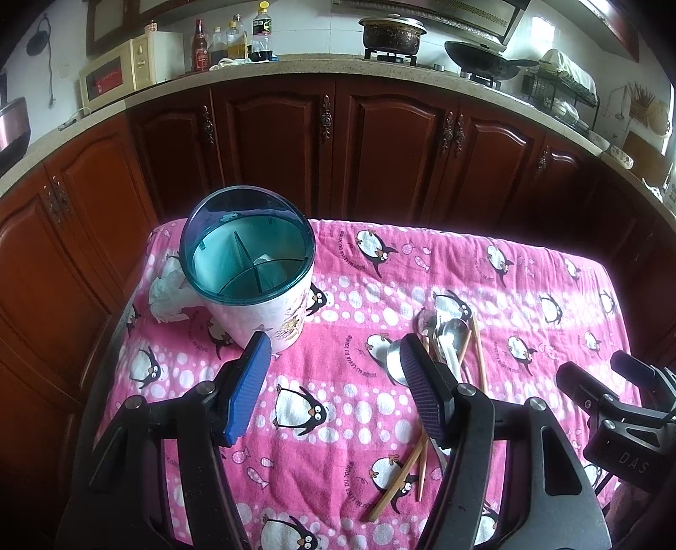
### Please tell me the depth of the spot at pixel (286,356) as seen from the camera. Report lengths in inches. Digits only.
10.9

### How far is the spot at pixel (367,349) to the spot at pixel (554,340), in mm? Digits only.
299

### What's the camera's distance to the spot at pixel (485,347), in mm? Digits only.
284

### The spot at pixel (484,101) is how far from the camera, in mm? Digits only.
606

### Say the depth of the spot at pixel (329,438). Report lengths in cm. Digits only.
21.1

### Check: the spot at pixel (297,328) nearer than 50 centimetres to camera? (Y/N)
Y

